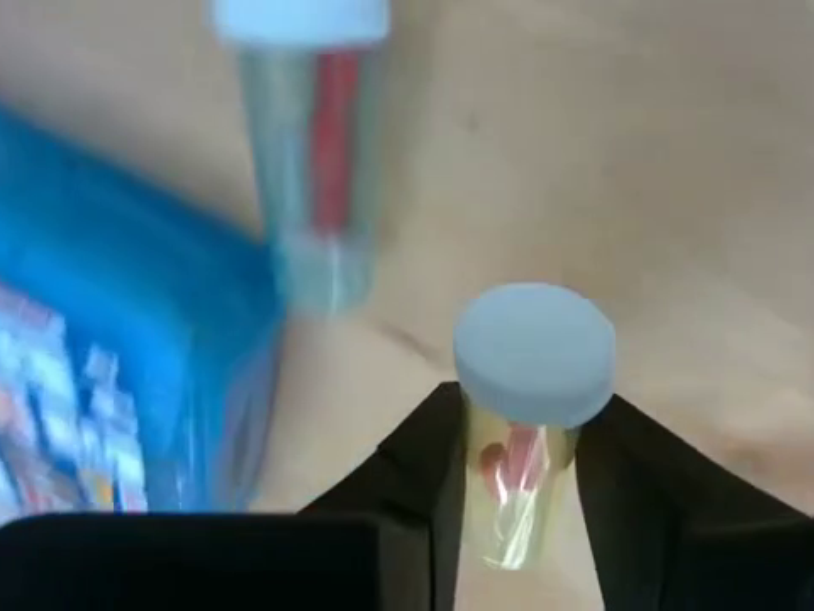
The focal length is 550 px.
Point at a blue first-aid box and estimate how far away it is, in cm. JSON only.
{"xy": [66, 272], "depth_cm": 13.2}
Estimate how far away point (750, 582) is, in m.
0.046
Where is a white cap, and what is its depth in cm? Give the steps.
Location: (533, 341)
Edges: (455, 355), (614, 355)
Span in pixels = 614 − 455 = 159 px
Real span ≈ 2.6 cm
Depth = focal length × real span ÷ span in pixels = 550 × 2.6 ÷ 159 = 9.0 cm
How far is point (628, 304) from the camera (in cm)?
15.0
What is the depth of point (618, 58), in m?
0.123
